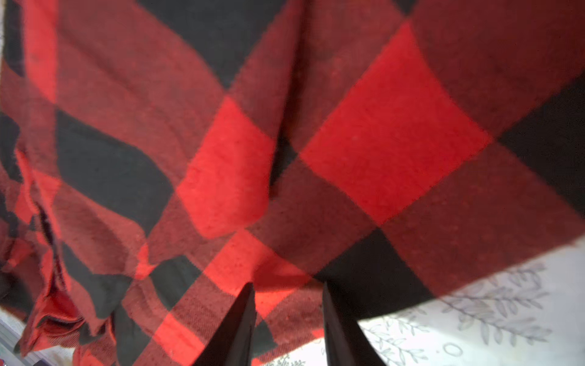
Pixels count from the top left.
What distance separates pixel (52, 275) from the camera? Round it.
Estimated at 0.15 metres.
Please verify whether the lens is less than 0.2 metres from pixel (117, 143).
yes
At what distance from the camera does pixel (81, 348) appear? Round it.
0.18 metres from the camera.
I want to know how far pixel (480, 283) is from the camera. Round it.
It's 0.08 metres away.
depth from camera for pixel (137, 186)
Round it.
I'd estimate 0.07 metres.
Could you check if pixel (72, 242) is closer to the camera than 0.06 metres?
no
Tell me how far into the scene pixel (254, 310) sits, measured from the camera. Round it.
It's roughly 0.09 metres from the lens.
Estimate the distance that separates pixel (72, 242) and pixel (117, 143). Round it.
Looks like 0.06 metres.
